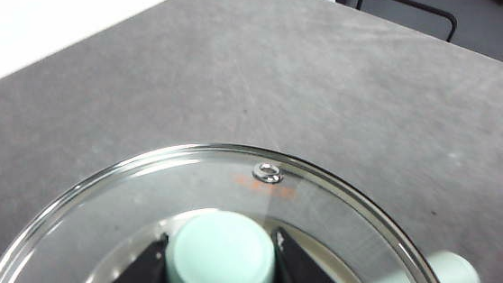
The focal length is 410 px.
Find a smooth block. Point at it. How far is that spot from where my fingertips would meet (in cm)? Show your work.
Where the fingertips would meet: pixel (221, 229), depth ≈ 13.3 cm
Smooth block: pixel (221, 253), depth ≈ 10.2 cm
Ahead = object depth - fingertip depth = 10.2 - 13.3 = -3.1 cm
Right of the fingertips ≈ 0.0 cm
Down from the fingertips ≈ 0.0 cm
Total distance = √(ahead² + right² + down²) = √((-3.1)² + 0.0² + 0.0²) = 3.1 cm
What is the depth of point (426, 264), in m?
0.152
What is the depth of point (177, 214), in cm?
17.4
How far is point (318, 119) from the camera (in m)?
0.523
